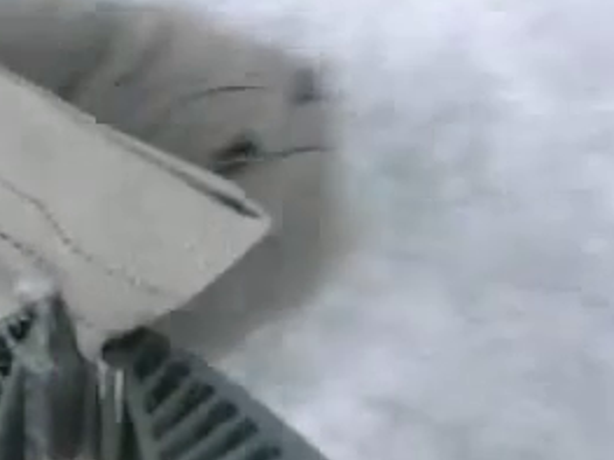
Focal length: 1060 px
<question>farther from camera: the spot at x=330, y=409 than the spot at x=54, y=381? True or false?</question>
<answer>true</answer>
<question>What's the depth to the spot at x=482, y=237? Give it in m.</question>
<answer>0.319</answer>
<question>Could you estimate how far the spot at x=496, y=419 is from the camera? Give it in m.</question>
<answer>0.323</answer>
<question>how about the spot at x=461, y=215, is it farther than 0.1 m from the camera
True or false?</question>
<answer>true</answer>
<question>Give me the range from the camera to the spot at x=335, y=456. Give it in m.</question>
<answer>0.308</answer>
<question>In this picture, how far from the camera is the spot at x=365, y=178? Give it in m.</question>
<answer>0.305</answer>
